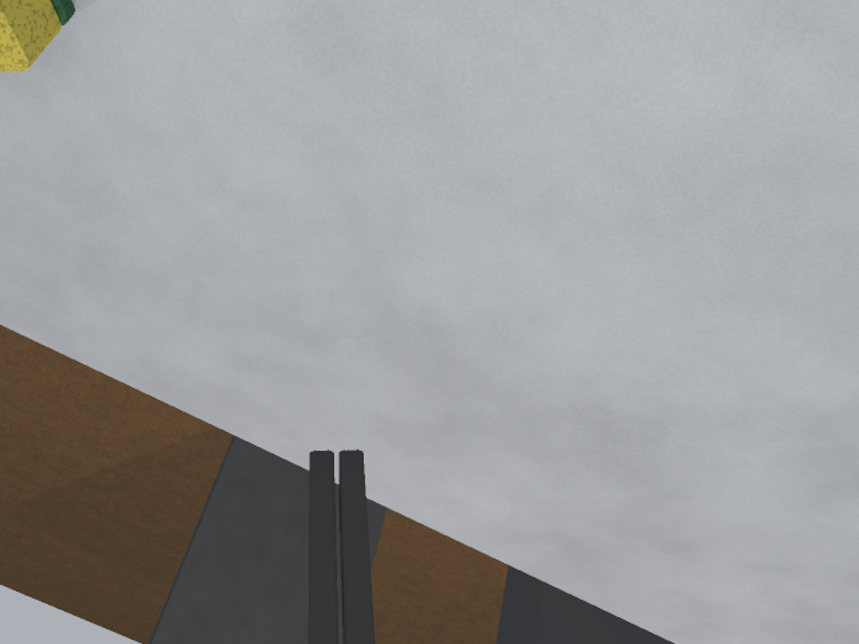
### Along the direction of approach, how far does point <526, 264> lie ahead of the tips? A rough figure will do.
Point <526, 264> lies ahead of the gripper tips, along the gripper axis, by 9 cm.

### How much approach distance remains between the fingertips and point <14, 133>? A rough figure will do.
The approach-axis offset between the TCP and point <14, 133> is 13 cm.

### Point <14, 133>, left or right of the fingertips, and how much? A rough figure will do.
Relative to the jaws, the side-to-side position of point <14, 133> is 9 cm to the left.

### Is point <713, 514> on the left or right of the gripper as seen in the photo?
In this image, point <713, 514> sits on the gripper's right.

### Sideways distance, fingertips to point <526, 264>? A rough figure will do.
The sideways correction needed to align the end effector with point <526, 264> is 5 cm to the right.

